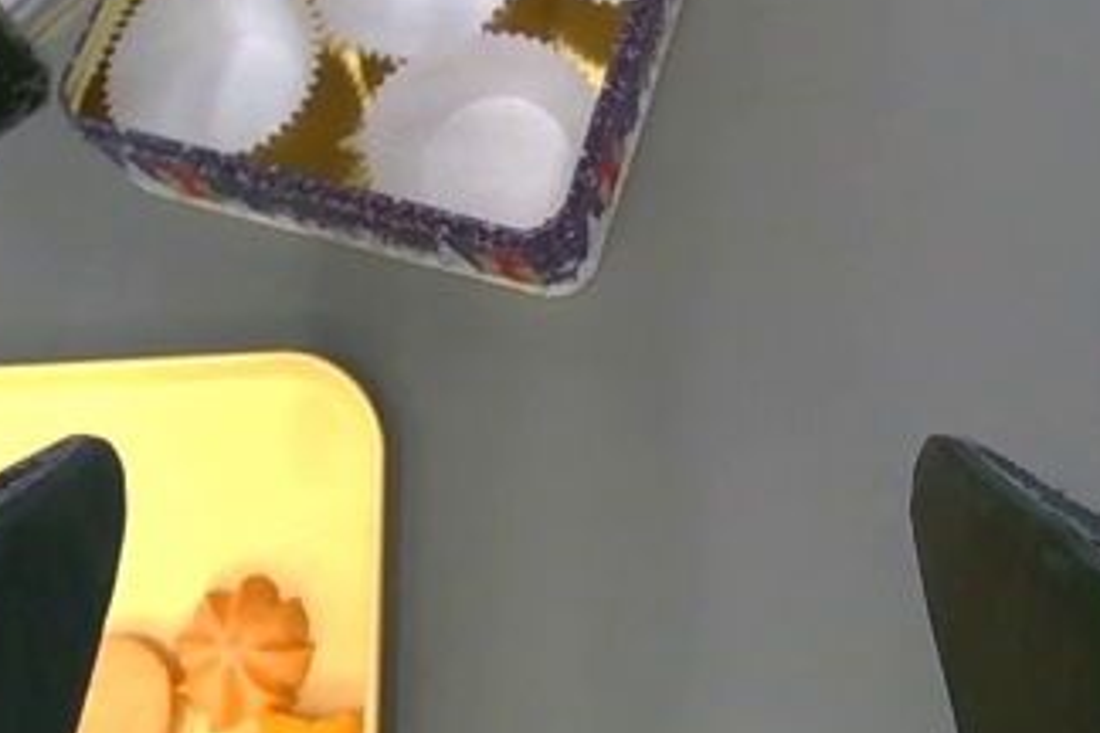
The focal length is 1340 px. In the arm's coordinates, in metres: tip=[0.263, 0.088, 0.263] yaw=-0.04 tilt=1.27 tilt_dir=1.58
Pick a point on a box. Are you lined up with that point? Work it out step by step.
Box: at (381, 215)
Going straight down, the gripper lands at: (664, 684)
Error right in the image ≈ -0.076 m
Error up in the image ≈ 0.131 m
Image right, in the arm's axes = (cos(yaw), sin(yaw)) = (cos(-0.04), sin(-0.04)) = (0.999, -0.040)
Image up, in the arm's axes = (-sin(yaw), cos(yaw)) = (0.040, 0.999)
Move = error right * image right + error up * image up = -0.076 * (0.999, -0.040) + 0.131 * (0.040, 0.999) = (-0.071, 0.134) m
Target = tip + move = (0.263, 0.088) + (-0.071, 0.134) = (0.192, 0.222) m
Distance to move = sqrt((-0.071)^2 + 0.134^2) = 0.152 m
Lined up (within 0.02 m)? 0.152 >= 0.02, so no
